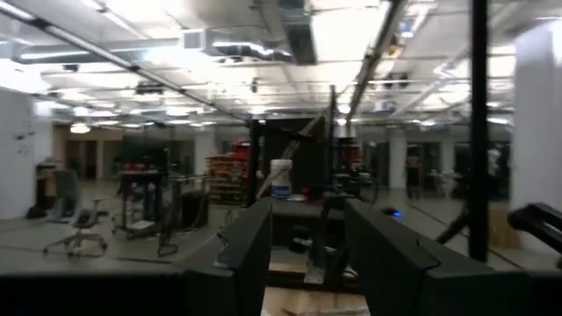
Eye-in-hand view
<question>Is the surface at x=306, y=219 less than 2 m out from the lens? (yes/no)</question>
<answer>yes</answer>
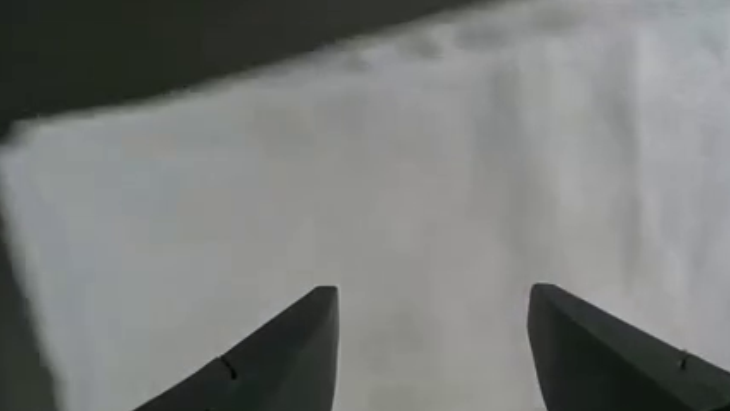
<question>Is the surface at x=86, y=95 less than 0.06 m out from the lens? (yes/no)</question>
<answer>no</answer>
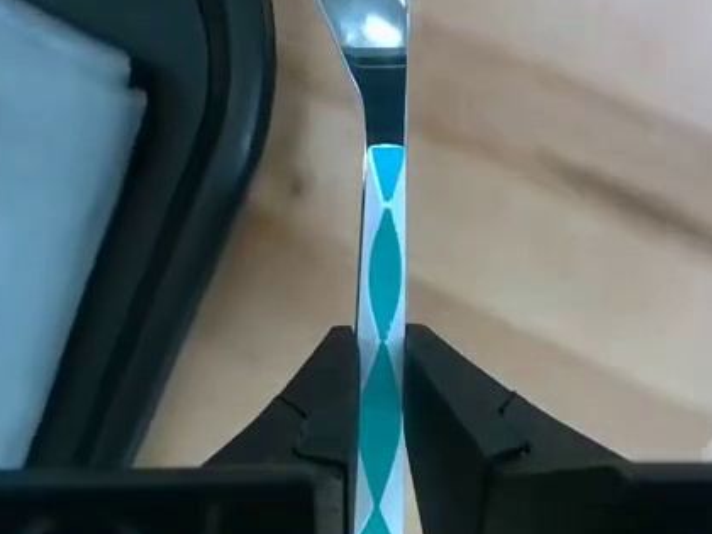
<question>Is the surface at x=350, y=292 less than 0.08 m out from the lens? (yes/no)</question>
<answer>no</answer>
